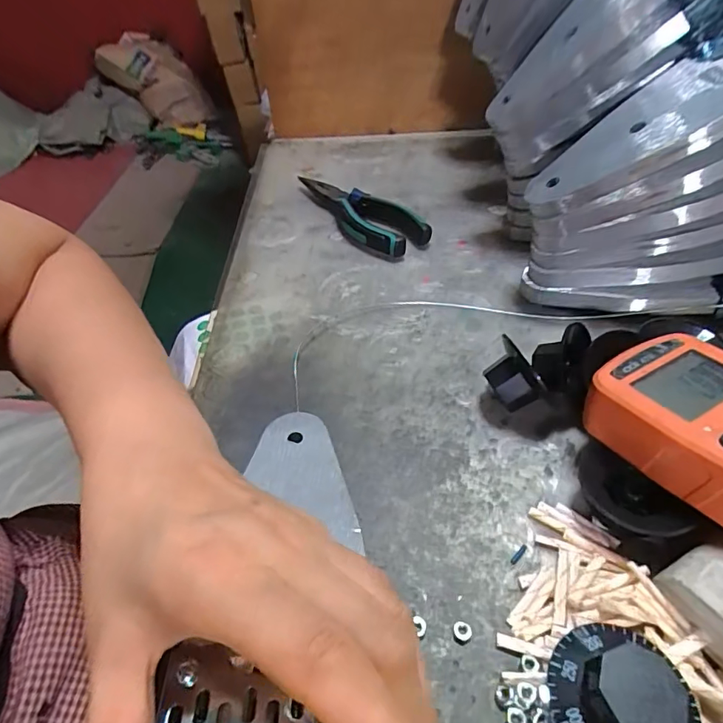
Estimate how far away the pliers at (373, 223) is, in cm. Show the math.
Edge pixels: (297, 177), (431, 237)
Real span parallel to the image plane: about 12.9 cm
Apparent span = sqrt((431 - 297)^2 + (237 - 177)^2) = 147 px
Focal length: about 470 px
Distance = focal length * real span / apparent span = 470 * 12.9 / 147 = 41.2 cm
